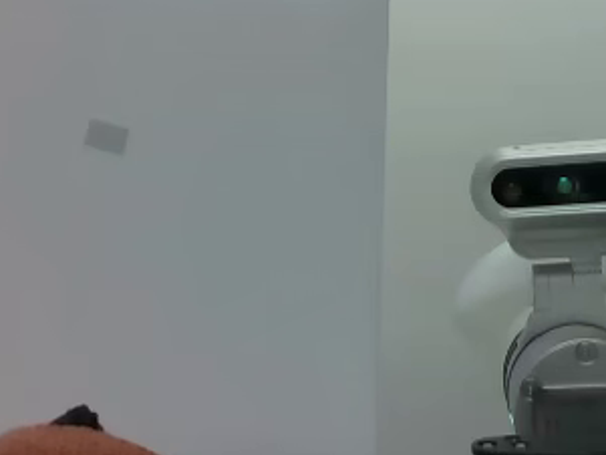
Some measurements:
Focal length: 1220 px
**What's the camera's distance to point column 333, row 27? [meters]**
0.864

**Identify whichever of point column 3, row 160 and point column 403, row 307 lies farther from the camera.**
point column 403, row 307

**Distance of point column 349, row 129 from the lens? [meters]**
0.867

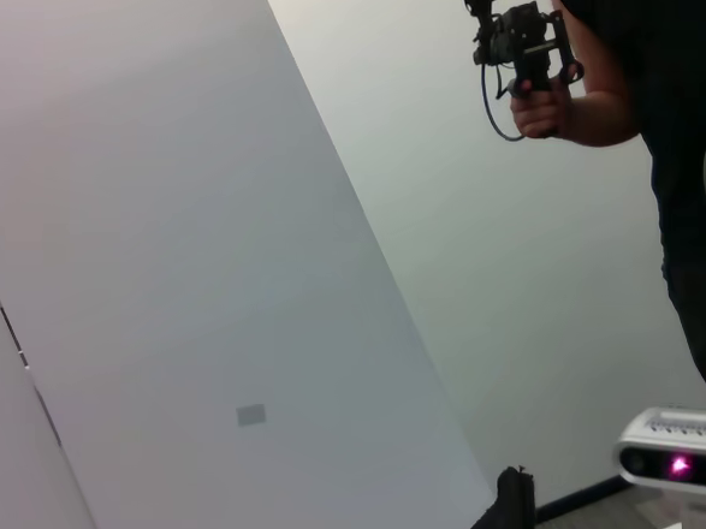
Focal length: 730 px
**What's the camera's distance to point column 508, row 196? [meters]**
2.173

**Identify whichever of point column 503, row 393 and point column 360, row 501 lies farther from the camera.**
point column 503, row 393

**Distance of point column 620, row 415 from the lens? [meters]**
2.180

